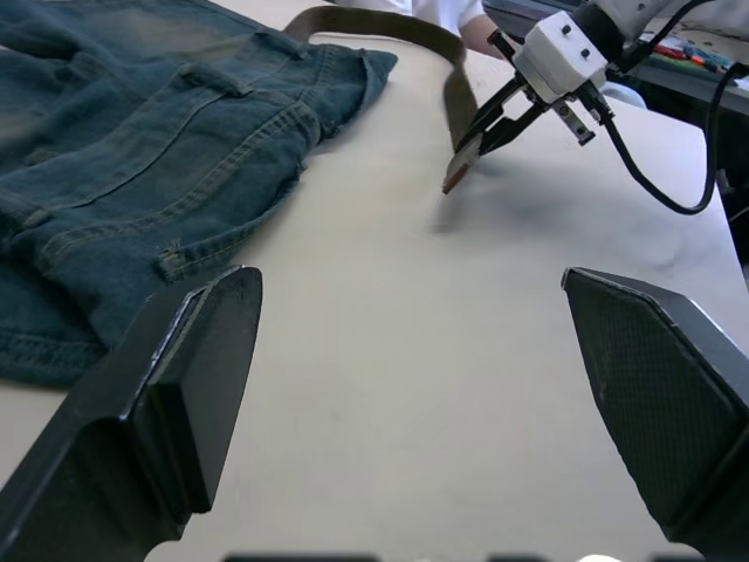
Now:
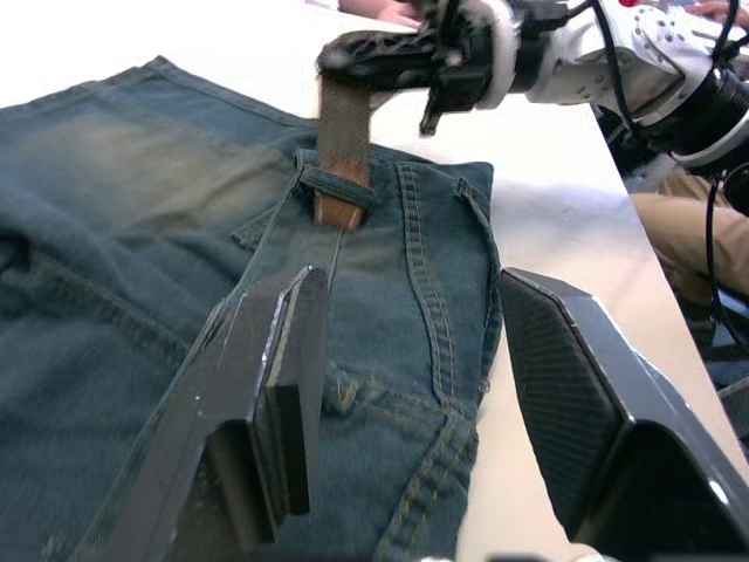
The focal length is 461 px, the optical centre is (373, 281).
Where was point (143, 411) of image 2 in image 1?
hidden
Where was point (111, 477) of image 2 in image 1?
hidden
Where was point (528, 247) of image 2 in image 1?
hidden
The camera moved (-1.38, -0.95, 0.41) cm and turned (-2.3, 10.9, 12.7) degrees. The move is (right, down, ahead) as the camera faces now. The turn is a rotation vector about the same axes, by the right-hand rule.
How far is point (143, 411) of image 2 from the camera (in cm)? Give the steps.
Match in image 1: hidden, so can't triangulate
Depth ≈ 17.3 cm
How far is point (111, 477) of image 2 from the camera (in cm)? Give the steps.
Match in image 1: hidden, so can't triangulate
Depth ≈ 15.4 cm
